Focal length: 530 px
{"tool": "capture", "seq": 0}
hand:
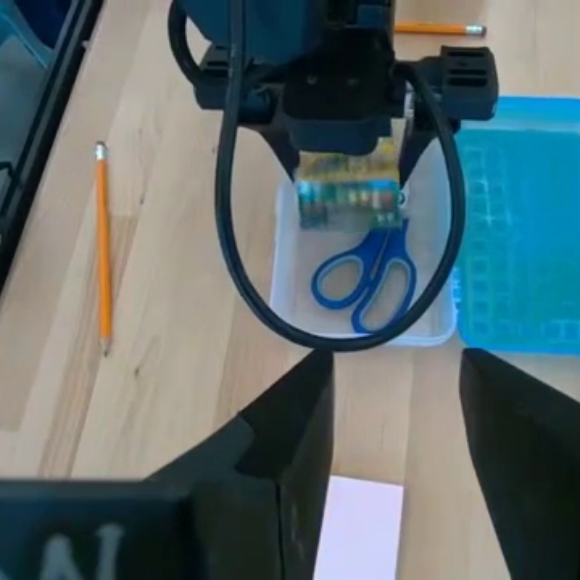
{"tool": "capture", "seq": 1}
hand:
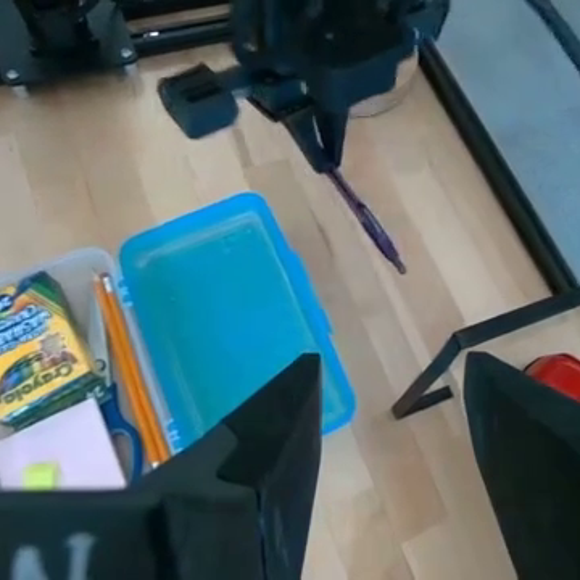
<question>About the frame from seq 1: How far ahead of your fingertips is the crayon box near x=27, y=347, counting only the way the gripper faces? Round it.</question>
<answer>25 cm</answer>
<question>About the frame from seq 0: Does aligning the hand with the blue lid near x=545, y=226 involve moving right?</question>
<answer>Yes</answer>
